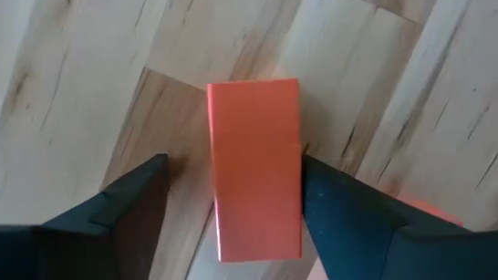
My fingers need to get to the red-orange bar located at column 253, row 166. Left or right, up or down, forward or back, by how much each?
4 millimetres right, then 10 millimetres up, then 15 millimetres back
